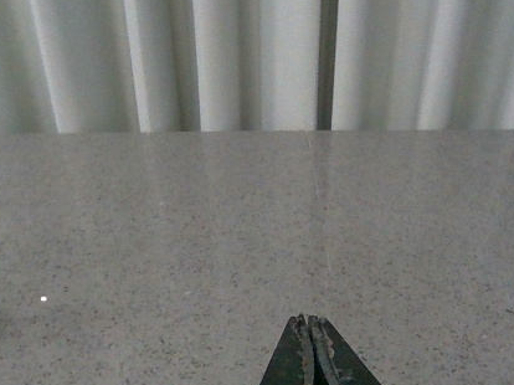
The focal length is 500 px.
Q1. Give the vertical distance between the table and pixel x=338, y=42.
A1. 11.4 cm

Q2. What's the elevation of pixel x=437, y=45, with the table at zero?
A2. 11.0 cm

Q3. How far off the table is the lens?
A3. 24.1 cm

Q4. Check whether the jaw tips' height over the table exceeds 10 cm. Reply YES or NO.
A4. YES

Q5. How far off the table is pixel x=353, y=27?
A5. 13.3 cm

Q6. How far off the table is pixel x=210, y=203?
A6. 0.0 cm

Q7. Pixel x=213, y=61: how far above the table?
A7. 9.3 cm

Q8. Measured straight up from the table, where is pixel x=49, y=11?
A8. 15.5 cm

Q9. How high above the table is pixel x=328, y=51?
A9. 9.8 cm

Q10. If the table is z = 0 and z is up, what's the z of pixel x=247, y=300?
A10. 0.0 cm

